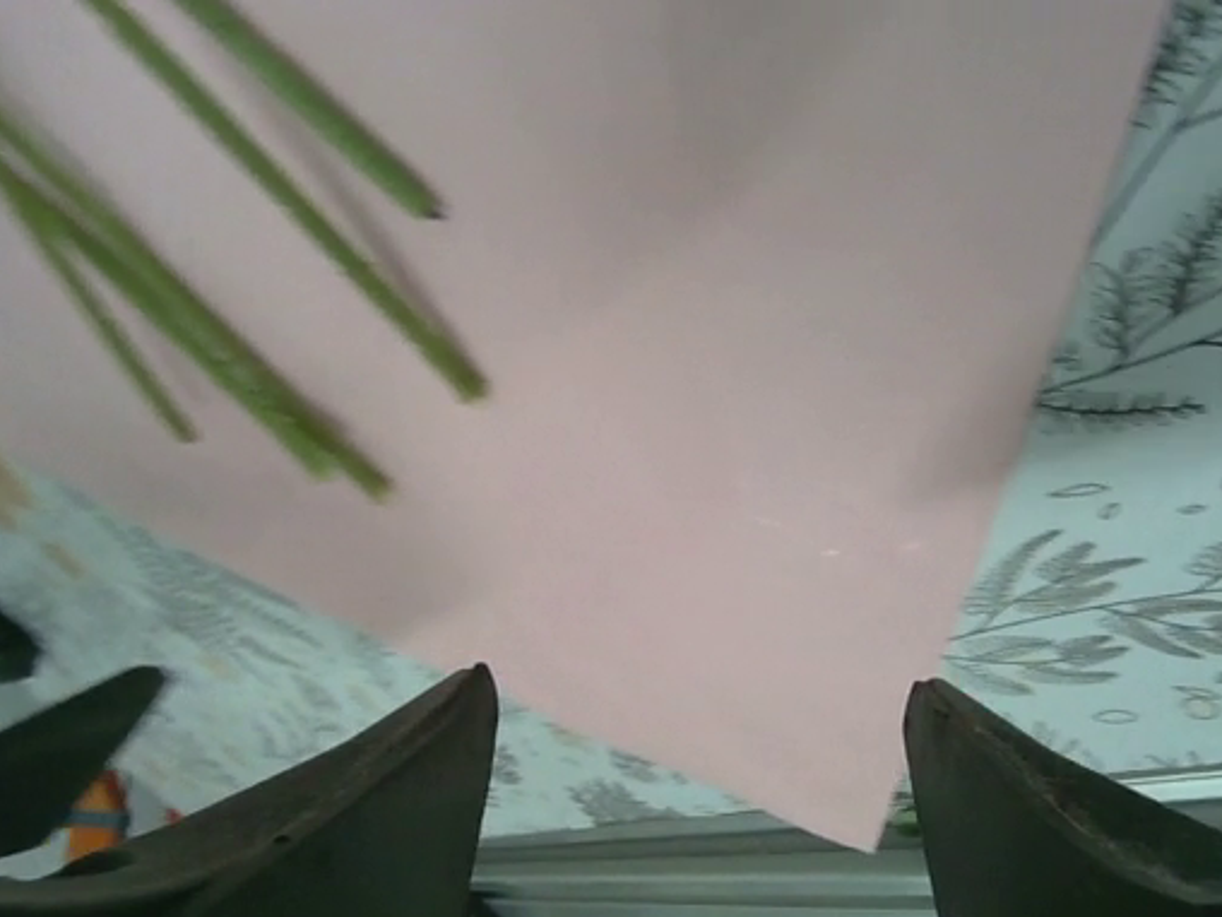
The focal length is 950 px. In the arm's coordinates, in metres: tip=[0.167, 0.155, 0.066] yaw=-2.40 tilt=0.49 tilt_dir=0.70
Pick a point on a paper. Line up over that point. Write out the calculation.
Paper: pixel (756, 253)
Going straight down, the gripper lands at: (835, 486)
Gap right in the picture ≈ -0.018 m
Gap up in the picture ≈ 0.044 m
Picture right, in the arm's axes = (cos(yaw), sin(yaw)) = (cos(-2.40), sin(-2.40)) = (-0.737, -0.675)
Picture up, in the arm's axes = (-sin(yaw), cos(yaw)) = (0.675, -0.737)
Move = gap right × picture right + gap up × picture up = -0.018 × (-0.737, -0.675) + 0.044 × (0.675, -0.737) = (0.043, -0.020) m
New position = tip + move = (0.167, 0.155) + (0.043, -0.020) = (0.210, 0.135) m
Distance to move = √(0.043² + (-0.020)²) = 0.047 m
Lined up to begin with (within 0.02 m)? 0.047 ≥ 0.02, so no
